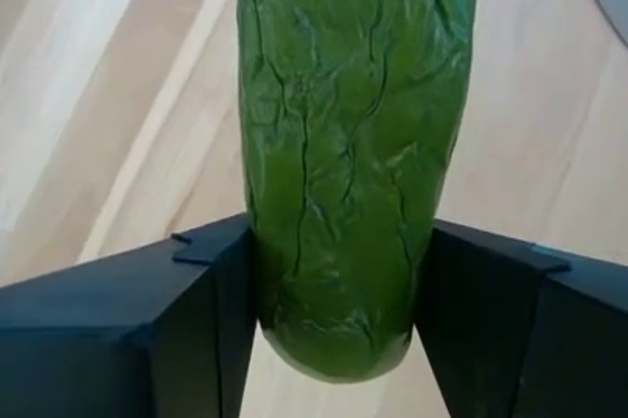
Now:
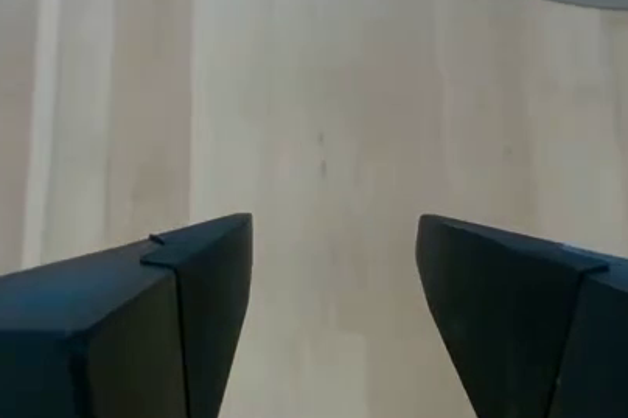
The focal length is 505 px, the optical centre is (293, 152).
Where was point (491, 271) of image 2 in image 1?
on the gripper
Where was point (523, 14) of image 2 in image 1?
out of view
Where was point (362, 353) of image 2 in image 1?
[387, 391]
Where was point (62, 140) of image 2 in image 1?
[197, 83]
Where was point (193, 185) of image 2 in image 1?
hidden
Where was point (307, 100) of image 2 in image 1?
hidden
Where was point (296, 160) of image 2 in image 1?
hidden
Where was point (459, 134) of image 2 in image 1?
[569, 226]
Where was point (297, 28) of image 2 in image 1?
hidden
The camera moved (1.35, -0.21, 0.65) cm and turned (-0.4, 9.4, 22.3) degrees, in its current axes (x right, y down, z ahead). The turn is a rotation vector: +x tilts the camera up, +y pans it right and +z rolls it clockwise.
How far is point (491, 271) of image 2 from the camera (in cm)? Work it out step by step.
Same point in image 1: it moves with the camera, so can't triangulate
Estimated depth ≈ 8.1 cm
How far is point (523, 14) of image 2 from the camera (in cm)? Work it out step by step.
Same point in image 1: out of view, so can't triangulate
Estimated depth ≈ 29.0 cm
